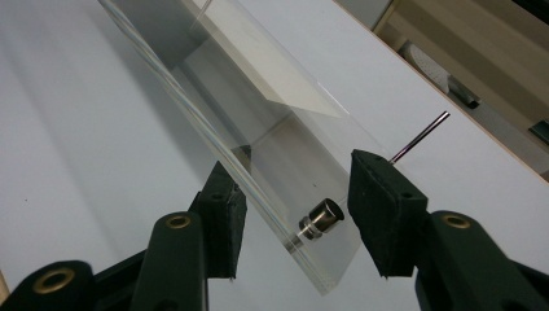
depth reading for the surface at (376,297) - 192 millimetres
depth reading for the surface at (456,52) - 1234 millimetres
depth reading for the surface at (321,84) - 320 millimetres
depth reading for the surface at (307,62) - 338 millimetres
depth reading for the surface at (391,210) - 75 millimetres
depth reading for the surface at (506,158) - 375 millimetres
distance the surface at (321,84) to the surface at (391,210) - 264 millimetres
